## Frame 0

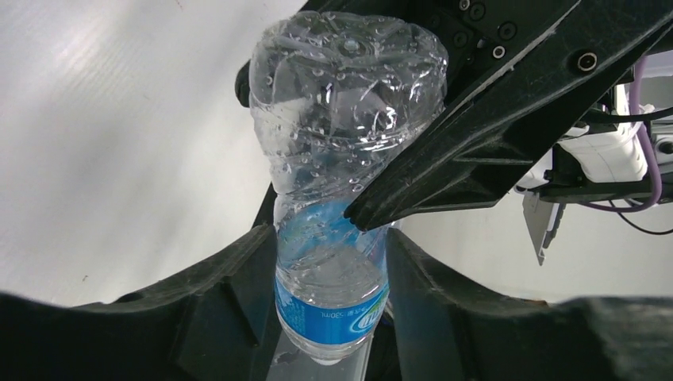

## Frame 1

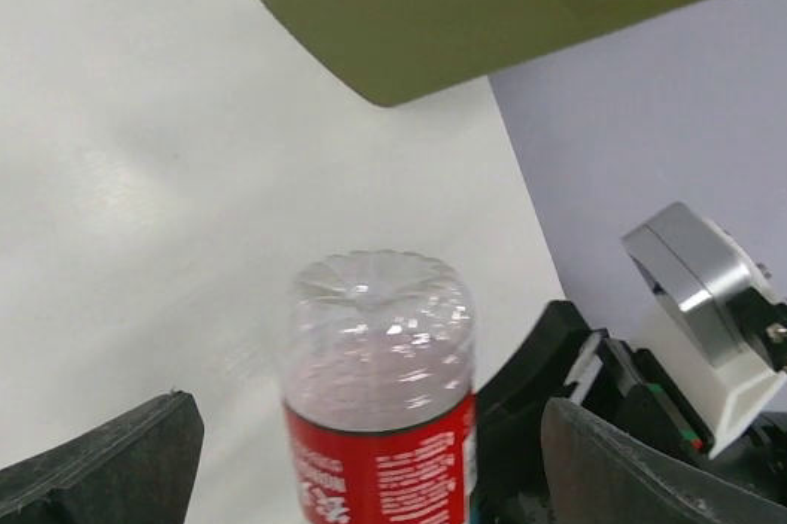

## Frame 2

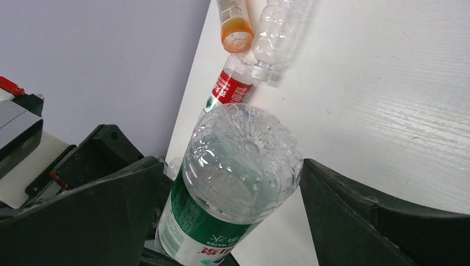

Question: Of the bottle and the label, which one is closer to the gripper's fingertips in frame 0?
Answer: label

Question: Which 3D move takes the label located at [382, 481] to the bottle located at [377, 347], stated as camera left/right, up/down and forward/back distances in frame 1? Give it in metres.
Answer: left by 0.001, up by 0.042, back by 0.011

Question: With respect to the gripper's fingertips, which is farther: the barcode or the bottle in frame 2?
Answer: barcode

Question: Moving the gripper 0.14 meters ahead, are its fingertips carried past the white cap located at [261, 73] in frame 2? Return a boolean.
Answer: false

